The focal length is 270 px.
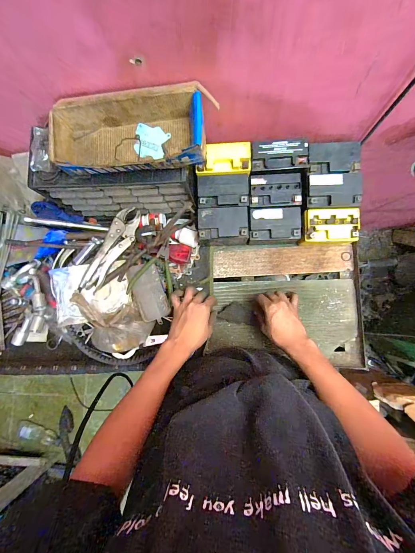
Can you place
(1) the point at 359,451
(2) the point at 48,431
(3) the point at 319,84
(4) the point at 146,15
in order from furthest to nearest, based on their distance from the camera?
1. (2) the point at 48,431
2. (3) the point at 319,84
3. (1) the point at 359,451
4. (4) the point at 146,15

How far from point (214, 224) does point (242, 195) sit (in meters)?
0.09

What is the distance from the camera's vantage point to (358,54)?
1.328 ft

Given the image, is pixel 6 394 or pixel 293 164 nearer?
pixel 293 164

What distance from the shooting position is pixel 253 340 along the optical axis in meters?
0.66

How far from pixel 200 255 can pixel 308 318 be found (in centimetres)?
29.8

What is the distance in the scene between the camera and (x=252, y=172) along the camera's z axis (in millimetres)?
574

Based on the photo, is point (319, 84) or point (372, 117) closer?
point (319, 84)

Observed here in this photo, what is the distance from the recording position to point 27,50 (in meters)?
0.40

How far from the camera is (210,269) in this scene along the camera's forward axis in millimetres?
669

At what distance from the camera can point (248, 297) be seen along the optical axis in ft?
2.19

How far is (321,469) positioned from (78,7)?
0.59 meters

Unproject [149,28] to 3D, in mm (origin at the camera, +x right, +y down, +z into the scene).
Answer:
(-78, -335, 365)

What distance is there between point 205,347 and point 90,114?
0.52 meters

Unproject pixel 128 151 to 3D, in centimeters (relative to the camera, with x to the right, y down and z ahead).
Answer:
(-14.2, -22.6, 48.8)

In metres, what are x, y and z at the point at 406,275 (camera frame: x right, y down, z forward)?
(0.882, -0.006, 1.205)

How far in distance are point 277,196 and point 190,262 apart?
0.821 ft

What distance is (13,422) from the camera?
143.1cm

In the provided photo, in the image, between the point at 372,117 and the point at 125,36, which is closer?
the point at 125,36

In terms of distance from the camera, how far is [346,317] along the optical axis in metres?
0.64

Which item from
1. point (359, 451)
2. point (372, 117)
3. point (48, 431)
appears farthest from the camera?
point (48, 431)

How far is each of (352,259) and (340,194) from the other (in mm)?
166

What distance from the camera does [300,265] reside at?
2.148 feet
